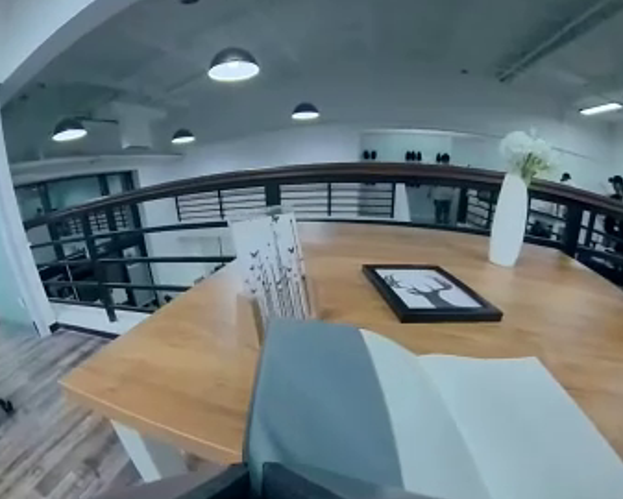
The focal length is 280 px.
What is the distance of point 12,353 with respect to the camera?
4.477ft

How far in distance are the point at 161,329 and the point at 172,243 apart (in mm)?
6117

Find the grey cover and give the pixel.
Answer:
(315, 390)

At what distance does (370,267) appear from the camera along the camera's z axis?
532mm

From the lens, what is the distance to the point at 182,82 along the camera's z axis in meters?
4.696

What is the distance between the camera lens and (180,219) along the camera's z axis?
23.552 ft

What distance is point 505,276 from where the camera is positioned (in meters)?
0.570

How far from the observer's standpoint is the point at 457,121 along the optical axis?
5.593 m

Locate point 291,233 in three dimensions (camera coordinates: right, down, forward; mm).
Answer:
(-23, -18, 328)

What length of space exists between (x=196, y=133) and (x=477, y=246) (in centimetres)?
675.3

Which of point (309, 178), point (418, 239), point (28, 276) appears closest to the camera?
point (418, 239)

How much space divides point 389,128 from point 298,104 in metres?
1.849

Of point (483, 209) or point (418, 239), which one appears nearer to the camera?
point (418, 239)

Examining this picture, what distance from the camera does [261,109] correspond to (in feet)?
19.246

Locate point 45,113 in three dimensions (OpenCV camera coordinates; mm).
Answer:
(-3805, -2437, 3137)

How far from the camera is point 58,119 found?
340.3 cm

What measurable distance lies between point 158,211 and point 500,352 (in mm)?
7718

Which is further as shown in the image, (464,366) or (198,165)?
(198,165)
